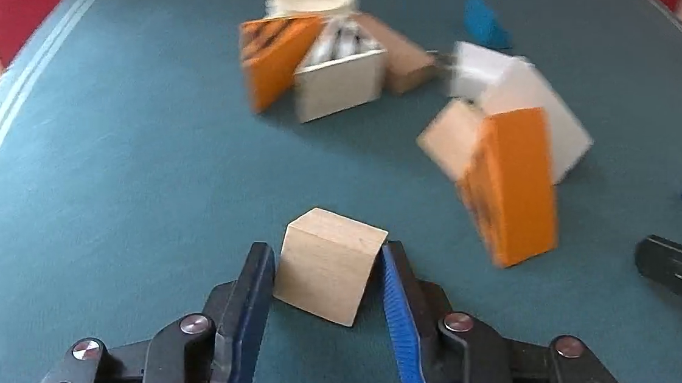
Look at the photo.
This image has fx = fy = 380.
Measured side to side, is the plain wooden block @ (329, 253) larger than 0.7 inches?
A: Yes B: No
A
What depth does the camera see the plain wooden block @ (329, 253) at?
A: 8 inches B: 13 inches C: 4 inches
C
